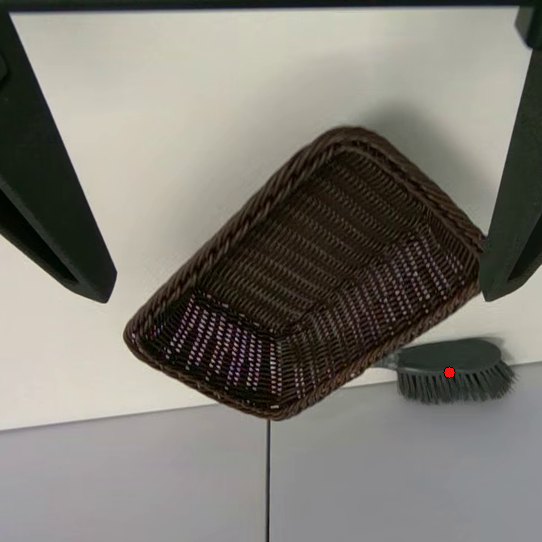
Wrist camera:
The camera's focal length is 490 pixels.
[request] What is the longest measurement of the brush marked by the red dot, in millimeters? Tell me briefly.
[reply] At its longest, the brush marked by the red dot measures roughly 150 mm.
